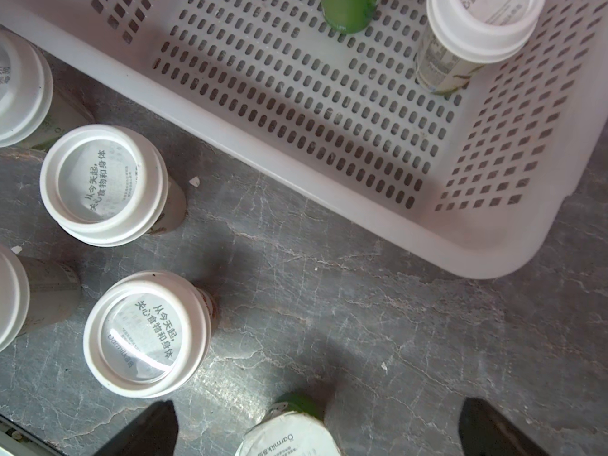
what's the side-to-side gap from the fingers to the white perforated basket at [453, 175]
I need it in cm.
11.1cm right
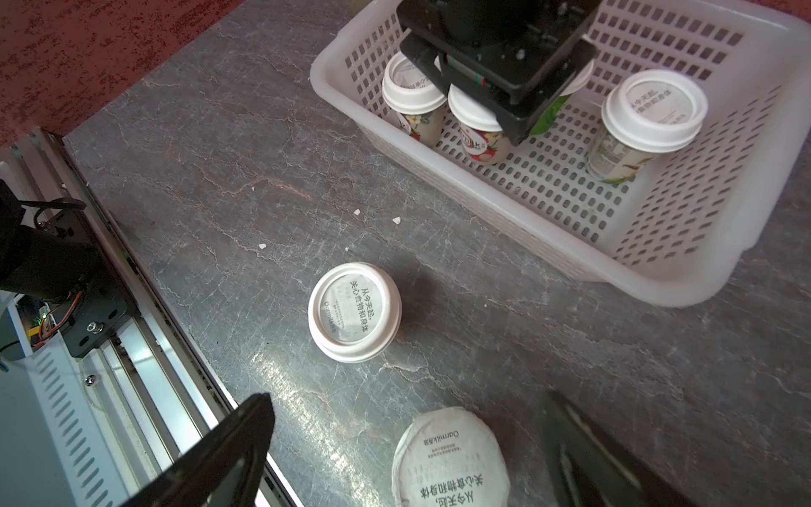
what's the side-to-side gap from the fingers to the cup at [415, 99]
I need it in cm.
1.2cm right
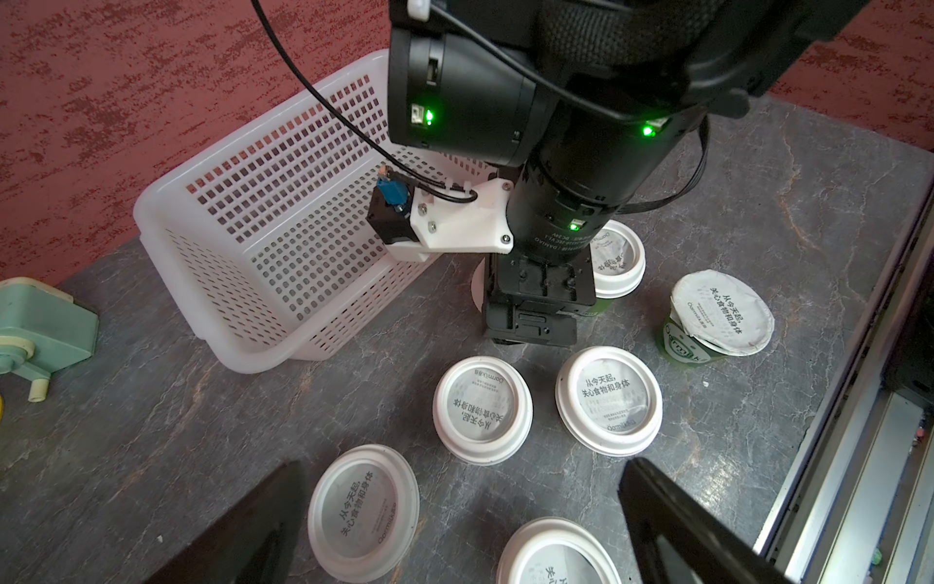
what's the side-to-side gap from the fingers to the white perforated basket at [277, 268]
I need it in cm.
22.5cm left
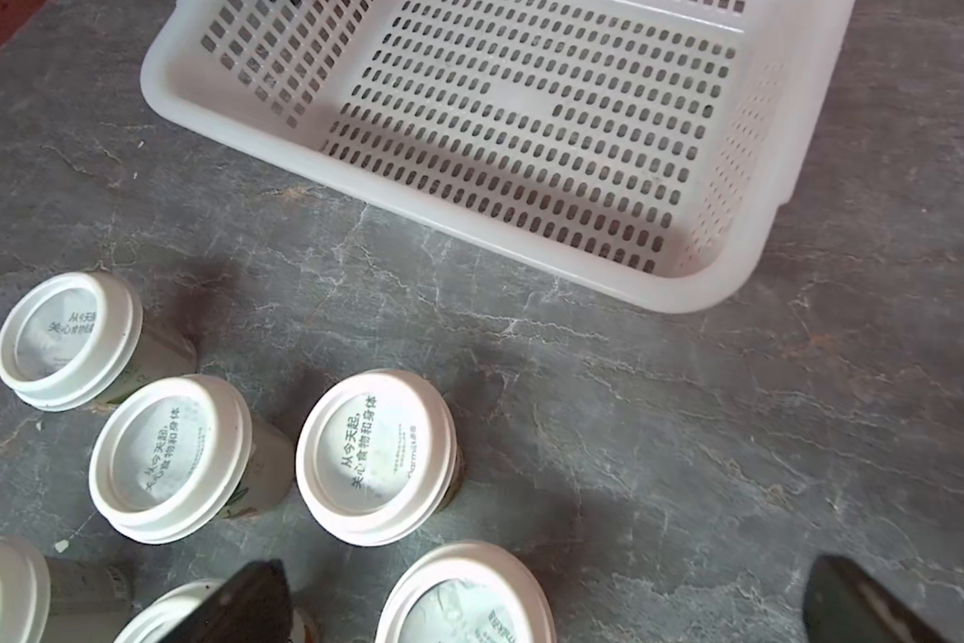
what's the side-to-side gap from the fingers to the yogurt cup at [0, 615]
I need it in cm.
23.4cm left
